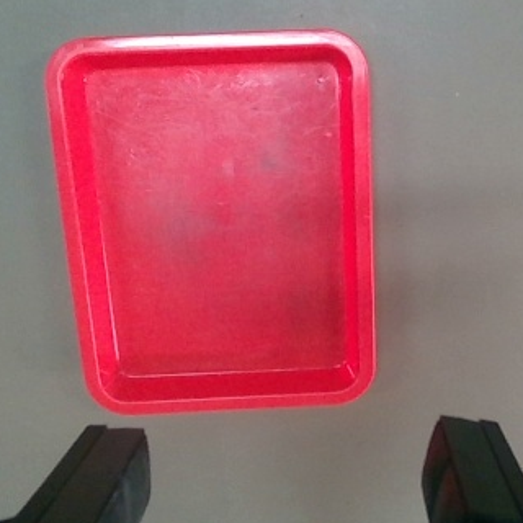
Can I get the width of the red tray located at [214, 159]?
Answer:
The red tray located at [214, 159]: about 0.260 m.
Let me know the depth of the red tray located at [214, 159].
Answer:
0.557 m.
